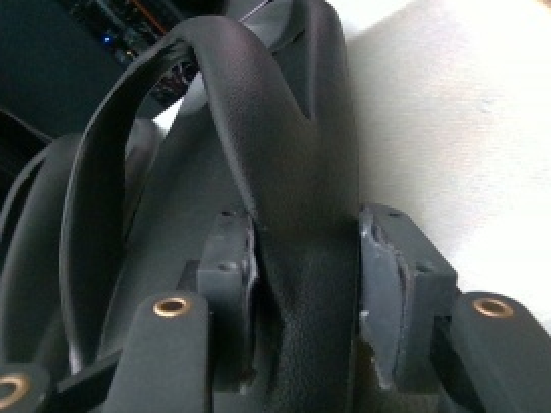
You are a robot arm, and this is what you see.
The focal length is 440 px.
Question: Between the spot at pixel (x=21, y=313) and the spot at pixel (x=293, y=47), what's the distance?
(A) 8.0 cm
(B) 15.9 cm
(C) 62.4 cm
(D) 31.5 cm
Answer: (B) 15.9 cm

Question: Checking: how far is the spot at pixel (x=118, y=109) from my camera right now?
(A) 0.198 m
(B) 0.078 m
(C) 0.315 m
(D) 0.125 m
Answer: (A) 0.198 m

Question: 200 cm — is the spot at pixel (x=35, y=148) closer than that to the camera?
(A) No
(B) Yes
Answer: (B) Yes

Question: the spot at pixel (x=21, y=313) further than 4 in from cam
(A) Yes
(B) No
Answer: (A) Yes

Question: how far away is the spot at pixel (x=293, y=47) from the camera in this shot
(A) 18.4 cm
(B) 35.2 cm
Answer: (A) 18.4 cm

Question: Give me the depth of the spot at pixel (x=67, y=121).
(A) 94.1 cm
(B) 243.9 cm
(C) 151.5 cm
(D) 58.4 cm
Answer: (C) 151.5 cm

